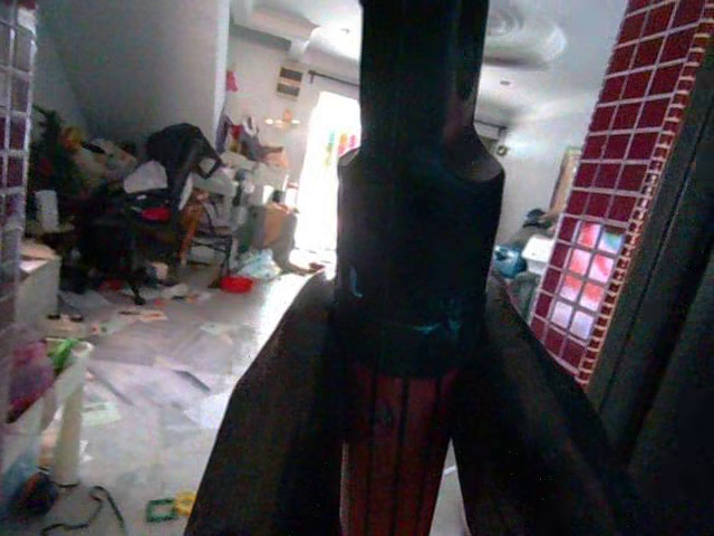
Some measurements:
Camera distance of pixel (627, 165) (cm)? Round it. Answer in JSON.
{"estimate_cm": 74}
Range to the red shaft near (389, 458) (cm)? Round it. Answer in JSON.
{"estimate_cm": 8}
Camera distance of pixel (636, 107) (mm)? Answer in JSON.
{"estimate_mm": 742}
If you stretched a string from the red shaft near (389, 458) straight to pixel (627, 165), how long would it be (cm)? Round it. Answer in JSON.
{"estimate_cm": 81}
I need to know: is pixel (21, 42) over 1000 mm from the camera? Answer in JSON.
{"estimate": false}
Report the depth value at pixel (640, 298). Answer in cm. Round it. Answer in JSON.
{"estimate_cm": 69}
